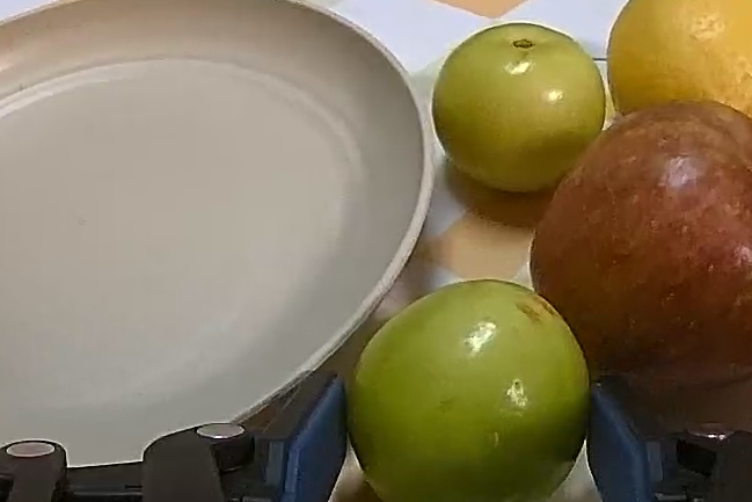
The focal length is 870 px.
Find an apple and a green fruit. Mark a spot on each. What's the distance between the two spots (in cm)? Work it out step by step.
Apple: pixel (677, 239), depth ≈ 16.0 cm
Green fruit: pixel (468, 407), depth ≈ 13.8 cm
Difference in the image plane ≈ 4.7 cm
Depth difference = 16.0 - 13.8 = 2.2 cm
Total distance = √(difference in the image plane² + depth difference²) = √(4.7² + 2.2²) = 5.2 cm
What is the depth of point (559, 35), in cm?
23.8
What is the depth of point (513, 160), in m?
0.226
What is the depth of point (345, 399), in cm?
15.3
